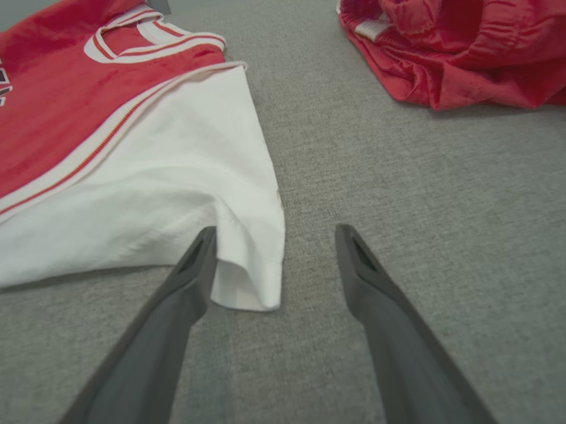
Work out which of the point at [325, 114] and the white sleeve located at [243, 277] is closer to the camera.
The white sleeve located at [243, 277] is closer to the camera.
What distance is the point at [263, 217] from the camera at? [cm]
Its depth is about 11.7 cm.
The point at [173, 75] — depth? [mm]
Roughly 172 mm.
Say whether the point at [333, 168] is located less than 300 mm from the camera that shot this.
yes
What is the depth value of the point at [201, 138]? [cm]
13.4 cm.
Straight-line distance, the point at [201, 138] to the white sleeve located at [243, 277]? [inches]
Approximately 2.7 in.
